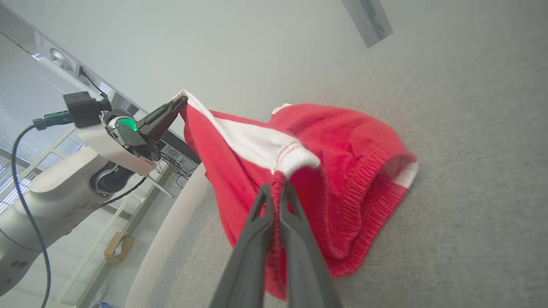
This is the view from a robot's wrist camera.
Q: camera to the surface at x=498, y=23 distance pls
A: 18.0 centimetres.
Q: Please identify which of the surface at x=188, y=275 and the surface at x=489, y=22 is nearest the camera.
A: The surface at x=489, y=22.
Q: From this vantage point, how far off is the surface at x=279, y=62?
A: 67.6 centimetres.
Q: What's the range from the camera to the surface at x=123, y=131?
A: 27.6 centimetres.
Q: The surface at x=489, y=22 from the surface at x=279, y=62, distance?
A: 54.7 centimetres.
